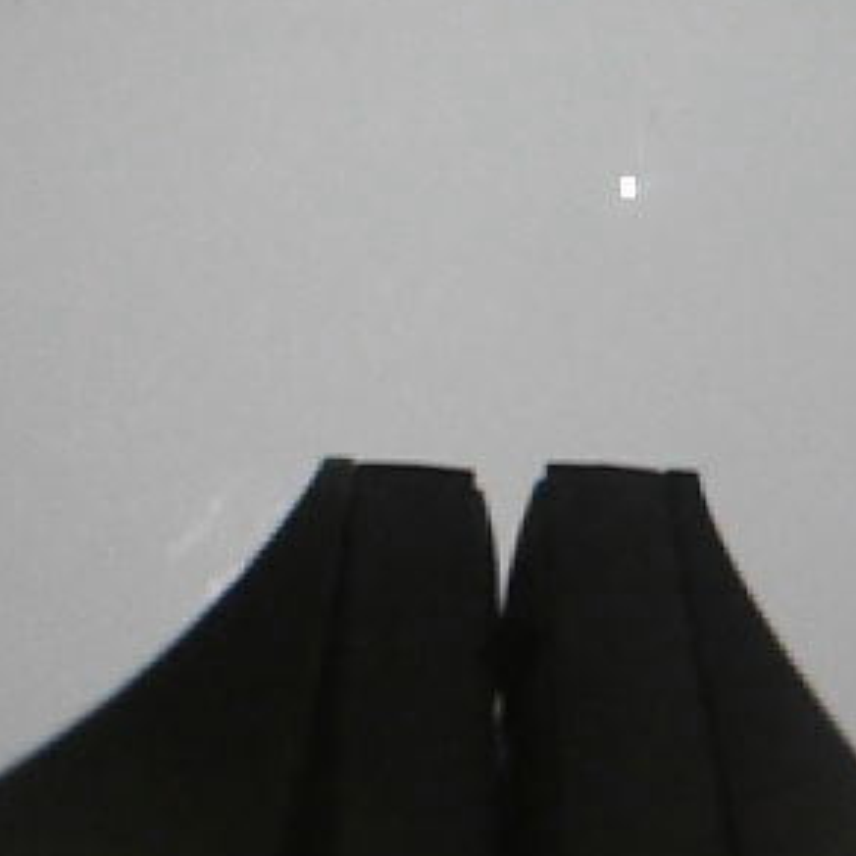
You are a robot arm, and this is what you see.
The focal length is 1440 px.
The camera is 39 cm above the table.
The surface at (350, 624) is 31 cm above the table.
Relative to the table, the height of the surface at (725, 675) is 31 cm.
